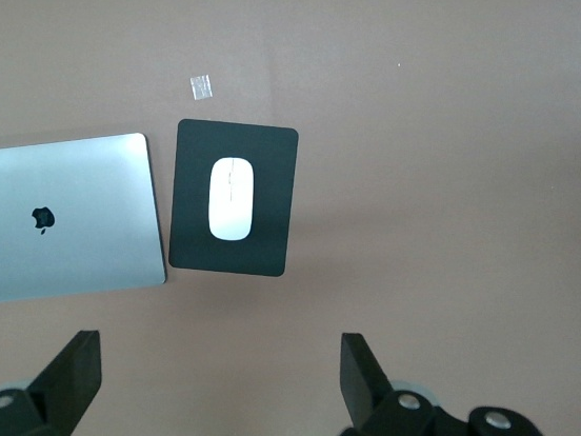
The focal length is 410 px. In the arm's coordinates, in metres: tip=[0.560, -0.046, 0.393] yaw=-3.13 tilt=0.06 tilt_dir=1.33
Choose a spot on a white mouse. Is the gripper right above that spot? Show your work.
White mouse: pixel (231, 183)
Going straight down, the gripper lands at: (244, 192)
Error right in the picture ≈ -0.018 m
Error up in the picture ≈ 0.012 m
Picture right, in the arm's axes = (cos(yaw), sin(yaw)) = (cos(-3.13), sin(-3.13)) = (-1.000, -0.012)
Picture up, in the arm's axes = (-sin(yaw), cos(yaw)) = (0.012, -1.000)
Move = error right × picture right + error up × picture up = -0.018 × (-1.000, -0.012) + 0.012 × (0.012, -1.000) = (0.018, -0.012) m
Goal = tip + move = (0.560, -0.046) + (0.018, -0.012) = (0.578, -0.058) m
Distance to move = √(0.018² + (-0.012)²) = 0.022 m
Lined up (within 0.02 m)? 0.022 ≥ 0.02, so no
